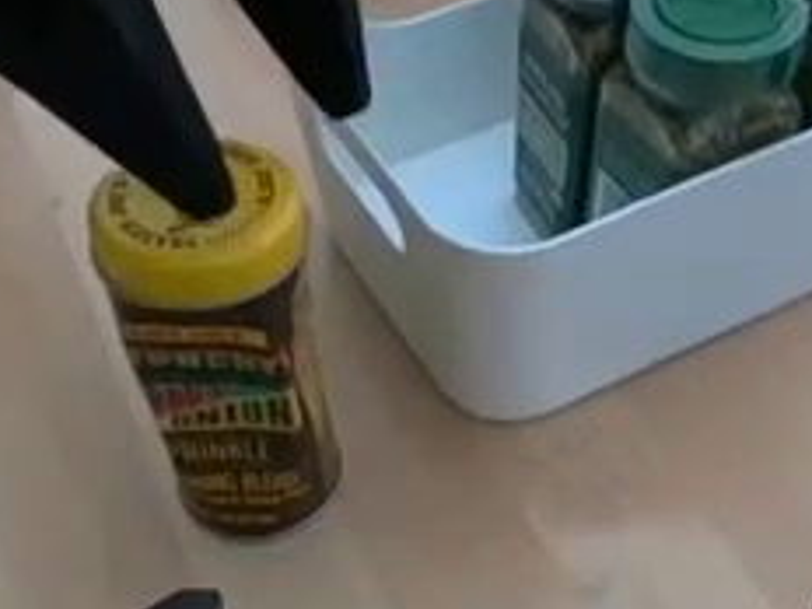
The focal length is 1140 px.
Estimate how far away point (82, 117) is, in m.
0.218
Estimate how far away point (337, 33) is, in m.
0.263
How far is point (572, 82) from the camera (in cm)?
32.4
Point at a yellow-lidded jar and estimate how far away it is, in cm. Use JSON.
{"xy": [208, 281], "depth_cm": 24.5}
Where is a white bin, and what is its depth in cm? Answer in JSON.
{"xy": [533, 316], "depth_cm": 30.2}
